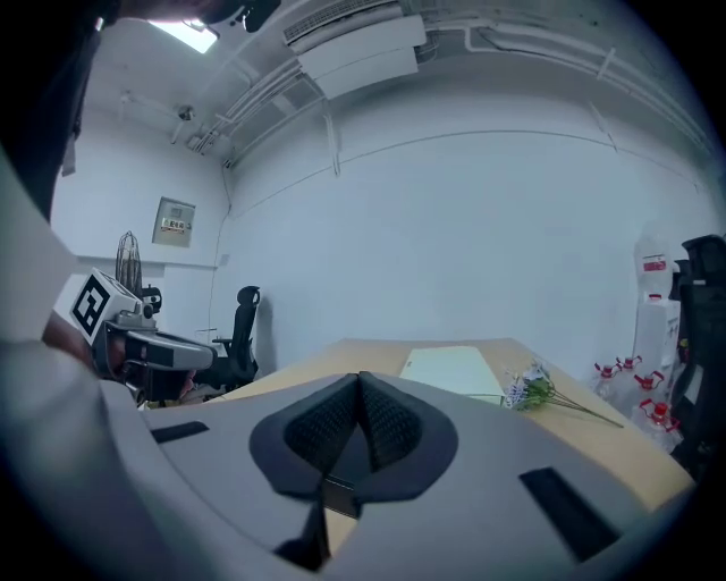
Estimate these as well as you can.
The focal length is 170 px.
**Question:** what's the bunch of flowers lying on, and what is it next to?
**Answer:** The flowers are on the table, next to a pale green flat object.

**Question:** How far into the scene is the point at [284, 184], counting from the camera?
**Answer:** 150.8 centimeters

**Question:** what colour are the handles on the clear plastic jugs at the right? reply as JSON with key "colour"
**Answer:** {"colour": "red"}

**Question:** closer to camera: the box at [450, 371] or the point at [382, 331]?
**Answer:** the box at [450, 371]

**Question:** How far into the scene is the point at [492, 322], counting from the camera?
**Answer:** 82.4 centimeters

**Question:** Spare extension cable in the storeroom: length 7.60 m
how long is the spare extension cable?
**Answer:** 7.60 m

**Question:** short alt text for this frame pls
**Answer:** Fisheye gripper view of a table in a white room

